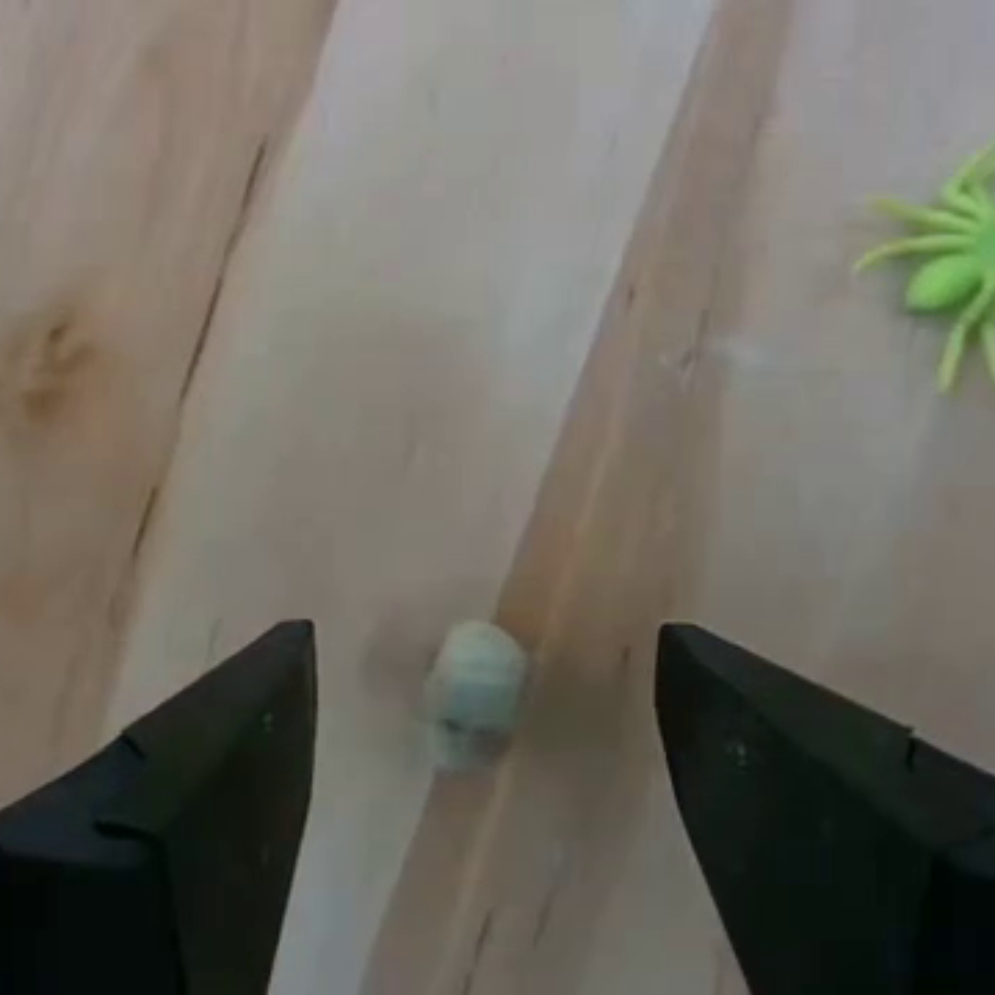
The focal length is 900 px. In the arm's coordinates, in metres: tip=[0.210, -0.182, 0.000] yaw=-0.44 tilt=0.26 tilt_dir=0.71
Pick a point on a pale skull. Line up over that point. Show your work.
Pale skull: pixel (476, 692)
Where the gripper would land: (480, 646)
Offset right in the picture ≈ -0.001 m
Offset up in the picture ≈ -0.006 m
Picture right, in the arm's axes = (cos(yaw), sin(yaw)) = (cos(-0.44), sin(-0.44)) = (0.905, -0.426)
Picture up, in the arm's axes = (-sin(yaw), cos(yaw)) = (0.426, 0.905)
Move = offset right × picture right + offset up × picture up = -0.001 × (0.905, -0.426) + (-0.006) × (0.426, 0.905) = (-0.003, -0.005) m
Goal = tip + move = (0.210, -0.182) + (-0.003, -0.005) = (0.207, -0.187) m
Distance to move = √((-0.003)² + (-0.005)²) = 0.006 m
Lined up already (within 0.02 m)? 0.006 < 0.02, so yes
